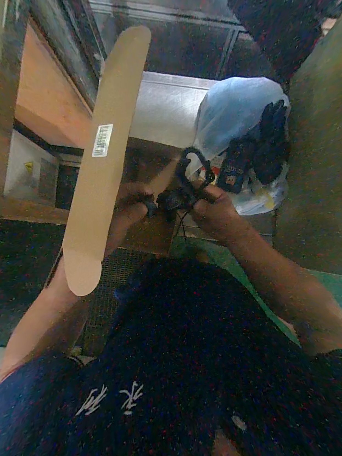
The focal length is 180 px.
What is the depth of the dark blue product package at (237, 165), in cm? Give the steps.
Edges: (246, 136), (227, 192)
Real span ≈ 19.5 cm
Apparent span = √((246 − 227)² + (192 − 136)²) = 59 px
Depth = focal length × real span ÷ apparent span = 180 × 19.5 ÷ 59 = 59.5 cm
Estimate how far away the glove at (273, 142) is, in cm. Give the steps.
Edges: (279, 100), (265, 185)
Real span ≈ 27.2 cm
Apparent span = √((279 − 265)² + (185 − 100)²) = 86 px
Depth = focal length × real span ÷ apparent span = 180 × 27.2 ÷ 86 = 56.9 cm
